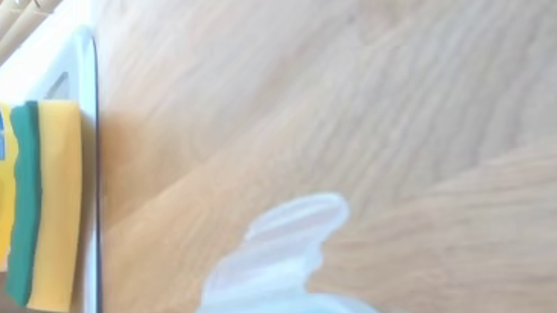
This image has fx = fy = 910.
Query: Which vertical edge of the frame is the closest one to the sponge, right or left?
a) left b) right
Result: a
Query: Which way should the gripper drift, right or left, to steer clear of the sponge?
a) left b) right
Result: b
